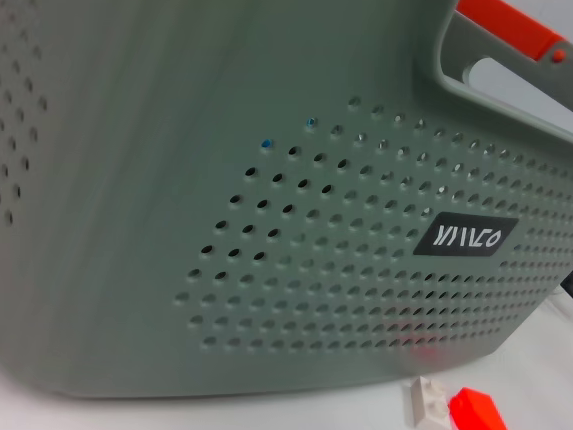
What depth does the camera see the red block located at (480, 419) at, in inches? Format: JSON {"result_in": 12.6}
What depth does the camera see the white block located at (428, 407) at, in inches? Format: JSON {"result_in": 12.2}
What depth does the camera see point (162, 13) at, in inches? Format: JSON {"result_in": 5.7}
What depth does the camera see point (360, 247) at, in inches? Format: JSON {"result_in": 8.8}
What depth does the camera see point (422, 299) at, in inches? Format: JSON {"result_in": 10.7}
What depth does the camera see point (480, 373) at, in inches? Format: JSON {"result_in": 15.3}
